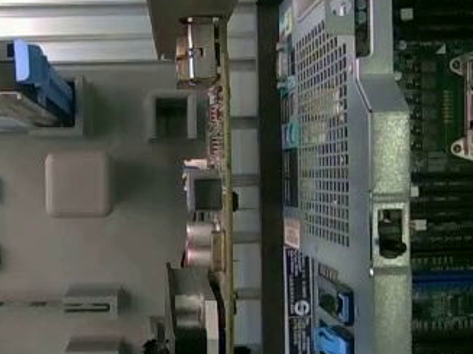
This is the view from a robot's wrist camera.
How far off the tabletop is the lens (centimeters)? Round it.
Roughly 39 cm.
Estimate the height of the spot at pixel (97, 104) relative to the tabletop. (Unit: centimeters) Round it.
Roughly 0 cm.
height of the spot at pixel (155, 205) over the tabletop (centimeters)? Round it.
Roughly 0 cm.
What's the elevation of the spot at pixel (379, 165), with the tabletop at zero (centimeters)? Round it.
Roughly 17 cm.
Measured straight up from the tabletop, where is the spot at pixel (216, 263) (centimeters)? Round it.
Roughly 24 cm.
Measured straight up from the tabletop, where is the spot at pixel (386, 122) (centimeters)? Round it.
Roughly 17 cm.
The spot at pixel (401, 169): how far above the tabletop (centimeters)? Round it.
Roughly 17 cm.
